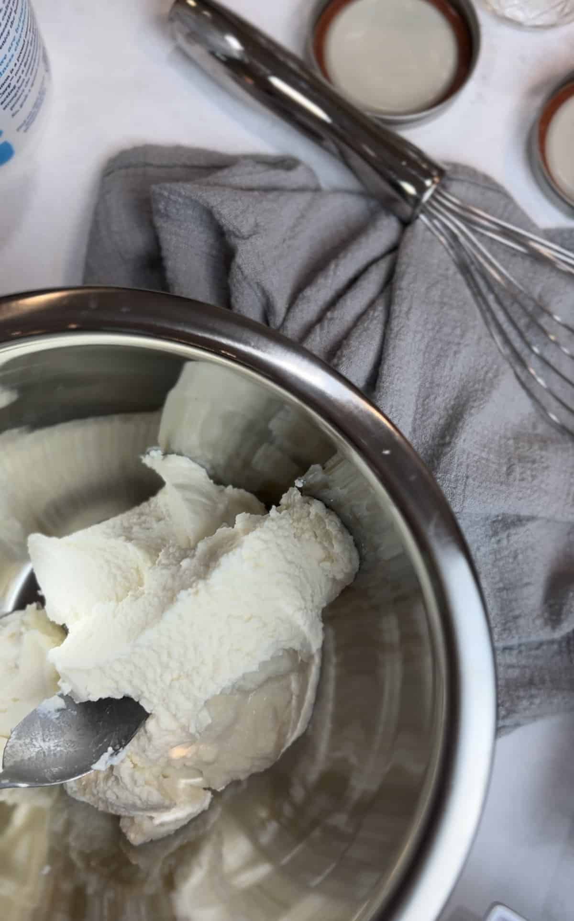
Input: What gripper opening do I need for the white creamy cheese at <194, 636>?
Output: roughly 0.103 meters
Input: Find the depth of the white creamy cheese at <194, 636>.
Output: I'd estimate 0.386 meters.
